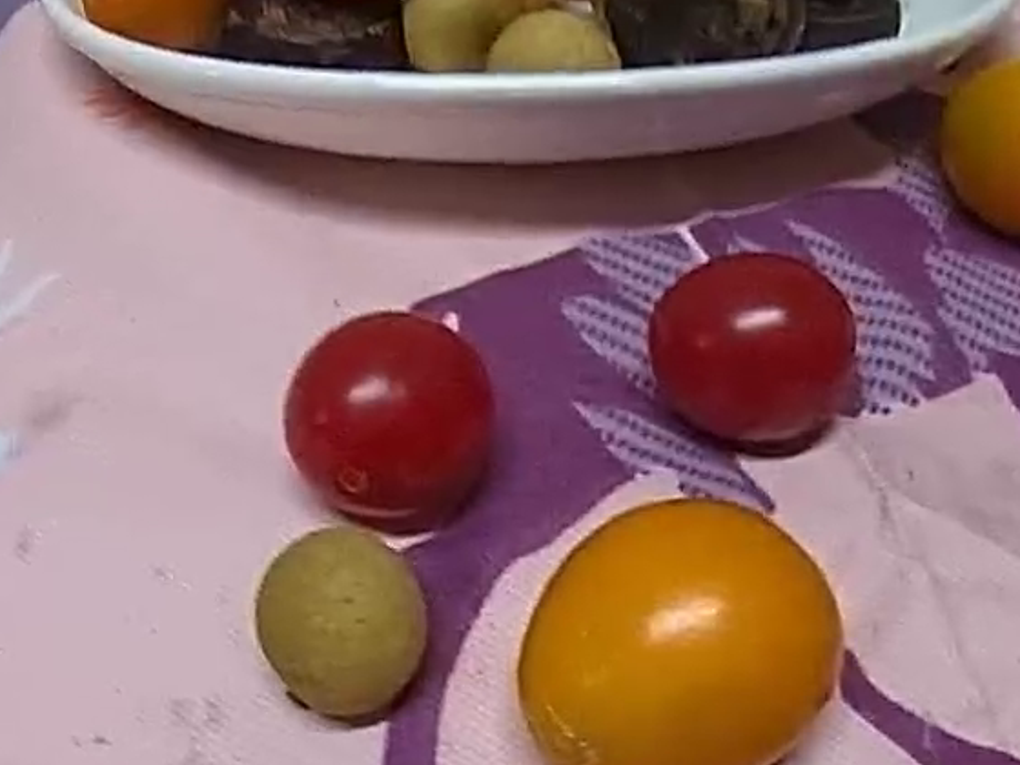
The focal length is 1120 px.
[request] If the orange fruit at (678, 645) were packed so it is in the same image column as the small tan fruit at (337, 620), would that mean pushing it right?
[reply] no
[request] Would a coin placed midway between the small tan fruit at (337, 620) and the orange fruit at (678, 645) be on the right of the orange fruit at (678, 645) in the photo?
[reply] no
